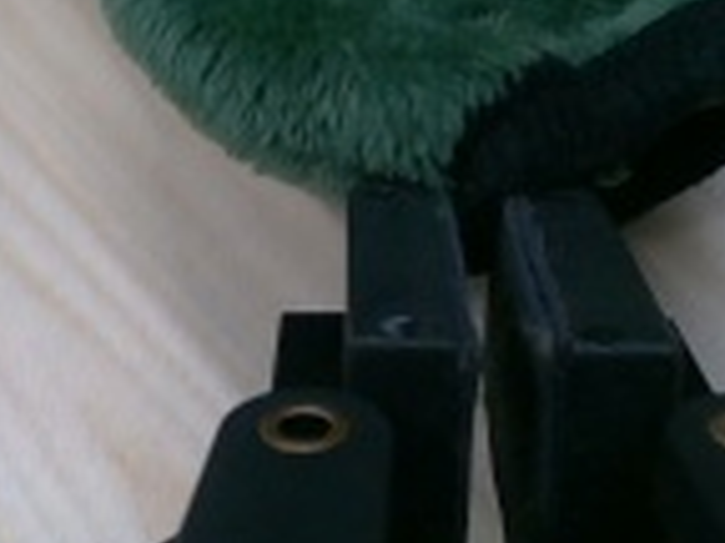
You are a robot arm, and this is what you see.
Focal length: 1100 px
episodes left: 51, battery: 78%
In the actual world, point (x=52, y=475) is how far from the point located at (x=651, y=108)?
Answer:
81 millimeters.
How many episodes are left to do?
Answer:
51 episodes
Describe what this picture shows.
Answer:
A dark two-fingered gripper is right up against a plush green item with black edging, over a pale, streaky surface.
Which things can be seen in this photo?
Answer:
A fuzzy item with dark trim, a pair of black gripper fingers with metal-rimmed holes, and a pale surface are in view.
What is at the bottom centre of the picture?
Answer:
It's a pair of dark gripper jaws.
